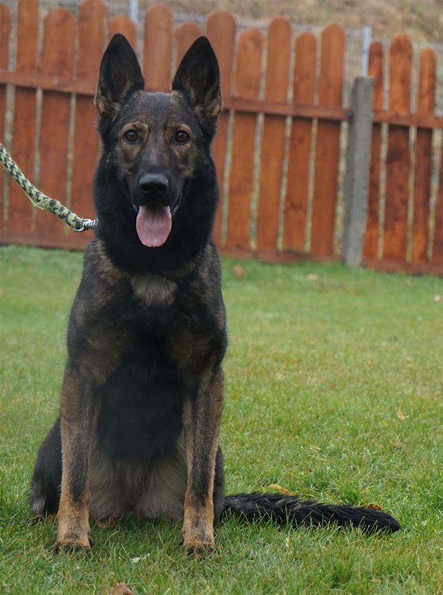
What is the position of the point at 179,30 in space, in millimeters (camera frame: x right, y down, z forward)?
(-522, -3299, 9016)

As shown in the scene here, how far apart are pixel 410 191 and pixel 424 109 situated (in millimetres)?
1074

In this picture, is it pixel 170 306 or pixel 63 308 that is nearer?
pixel 170 306

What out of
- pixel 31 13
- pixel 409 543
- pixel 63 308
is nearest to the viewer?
pixel 409 543

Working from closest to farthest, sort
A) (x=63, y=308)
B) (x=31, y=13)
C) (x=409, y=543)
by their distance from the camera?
(x=409, y=543) < (x=63, y=308) < (x=31, y=13)

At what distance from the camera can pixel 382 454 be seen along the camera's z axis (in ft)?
12.7

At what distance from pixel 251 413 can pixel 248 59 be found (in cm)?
586

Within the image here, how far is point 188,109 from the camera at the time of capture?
3.07 metres

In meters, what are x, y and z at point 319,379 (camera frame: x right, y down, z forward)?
(0.70, 0.59, 5.23)

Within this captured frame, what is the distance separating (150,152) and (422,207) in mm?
7325

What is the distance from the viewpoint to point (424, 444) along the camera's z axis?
400 centimetres

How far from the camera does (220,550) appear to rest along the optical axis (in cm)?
280

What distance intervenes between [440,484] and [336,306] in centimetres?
462

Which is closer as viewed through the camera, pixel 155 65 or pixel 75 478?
pixel 75 478

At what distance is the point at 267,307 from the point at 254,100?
2787 mm

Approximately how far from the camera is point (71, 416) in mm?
2824

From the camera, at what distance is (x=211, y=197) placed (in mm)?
3064

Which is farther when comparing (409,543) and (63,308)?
(63,308)

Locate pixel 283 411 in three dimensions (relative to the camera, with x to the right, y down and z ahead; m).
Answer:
(0.38, 0.70, 4.46)

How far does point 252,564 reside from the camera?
8.68 feet

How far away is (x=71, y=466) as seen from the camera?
2818 millimetres

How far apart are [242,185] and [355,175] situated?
1453 mm

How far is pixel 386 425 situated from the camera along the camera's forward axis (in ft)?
14.0
